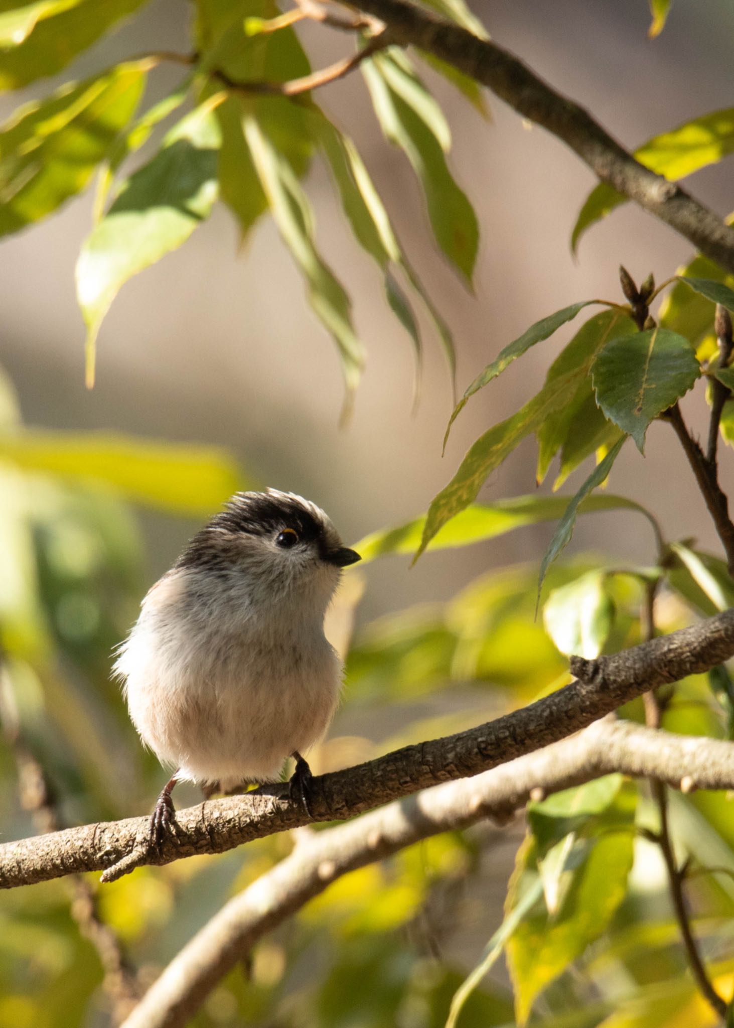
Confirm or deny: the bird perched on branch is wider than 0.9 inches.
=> yes
